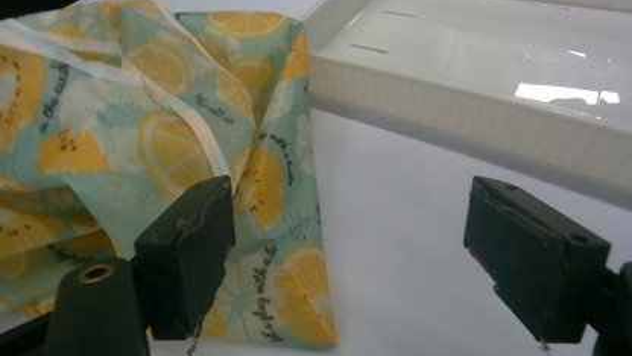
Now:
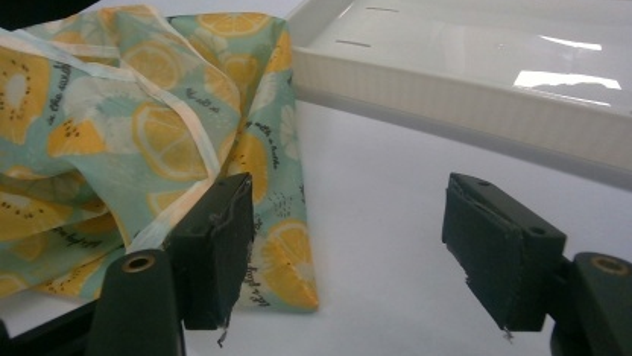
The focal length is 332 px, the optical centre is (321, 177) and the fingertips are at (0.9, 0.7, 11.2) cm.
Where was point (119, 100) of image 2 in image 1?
[124, 108]
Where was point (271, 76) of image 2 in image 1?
[287, 83]
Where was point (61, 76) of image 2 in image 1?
[58, 78]
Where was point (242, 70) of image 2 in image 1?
[254, 75]
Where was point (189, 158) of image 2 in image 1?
[200, 177]
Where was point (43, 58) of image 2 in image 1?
[38, 56]
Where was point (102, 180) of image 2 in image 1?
[101, 203]
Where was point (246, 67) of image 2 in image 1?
[259, 71]
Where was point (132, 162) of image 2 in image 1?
[137, 181]
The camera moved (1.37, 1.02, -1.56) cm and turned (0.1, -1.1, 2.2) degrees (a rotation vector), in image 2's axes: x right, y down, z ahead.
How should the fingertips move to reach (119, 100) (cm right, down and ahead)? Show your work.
Match in image 1: (124, 108)
Lens distortion: small
Corrected for the turn = (124, 108) rotated by (-0.1, 1.1, -2.2) degrees = (130, 117)
Shift in y = 117 - 100 = 17 px
Pixels from centre = 117 - 177 = -60 px
Depth = (focal length * move down - pixels from centre * move ahead) / shift = (332 * 1.02 - (-60) * (-1.56)) / 17 = (338.64 - 93.6) / 17 = 245.04 / 17 = 14.4 cm
Right of the camera = (x - centre x) * depth / focal length = (119 - 321) * 14.4 / 332 = -8.8 cm
Down from the camera = (y - centre y) * depth / focal length = (100 - 177) * 14.4 / 332 = -3.3 cm
From the fingertips = (right, down, depth) - fingertips = (-8.8, -3.3, 14.4) - (0.9, 0.7, 11.2) = (-9.7, -4.0, 3.2) cm
Between the fingers? no
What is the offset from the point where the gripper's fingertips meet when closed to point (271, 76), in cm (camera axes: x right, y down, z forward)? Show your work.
Match in image 1: (287, 83)
Lens distortion: small
Corrected for the turn = (287, 83) rotated by (-0.1, 1.1, -2.2) degrees = (290, 85)
Shift in x = 290 - 271 = 19 px
Pixels from centre = 290 - 321 = -31 px
Depth = (focal length * move right - pixels from centre * move ahead) / shift = (332 * 1.37 - (-31) * (-1.56)) / 19 = (454.84 - 48.36) / 19 = 406.48 / 19 = 21.4 cm
Right of the camera = (x - centre x) * depth / focal length = (271 - 321) * 21.4 / 332 = -3.2 cm
Down from the camera = (y - centre y) * depth / focal length = (76 - 177) * 21.4 / 332 = -6.5 cm
From the fingertips = (right, down, depth) - fingertips = (-3.2, -6.5, 21.4) - (0.9, 0.7, 11.2) = (-4.1, -7.2, 10.2) cm
Between the fingers? no
